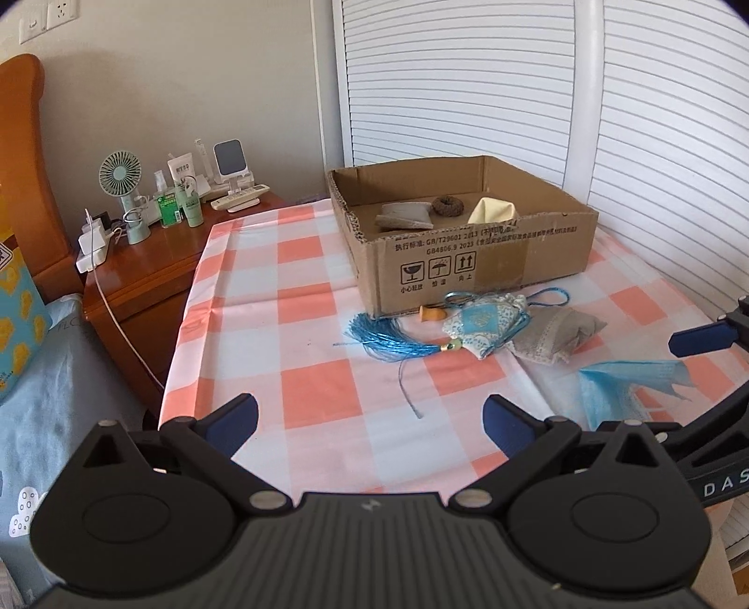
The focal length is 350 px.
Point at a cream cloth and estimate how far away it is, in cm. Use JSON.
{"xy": [493, 212], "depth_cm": 28.6}
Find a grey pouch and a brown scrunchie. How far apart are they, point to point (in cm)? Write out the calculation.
Grey pouch: at (404, 216), depth: about 39.6 cm
Brown scrunchie: at (446, 204), depth: about 45.6 cm
Difference in the image plane: about 7.4 cm
Depth difference = 45.6 - 39.6 = 6.0 cm
Distance = sqrt(difference in the image plane^2 + depth difference^2) = sqrt(7.4^2 + 6.0^2) = 9.5 cm
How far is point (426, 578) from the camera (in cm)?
4.1
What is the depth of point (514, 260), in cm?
30.1
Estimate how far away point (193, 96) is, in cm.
70.7
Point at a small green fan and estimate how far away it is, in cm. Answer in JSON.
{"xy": [121, 178], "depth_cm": 56.2}
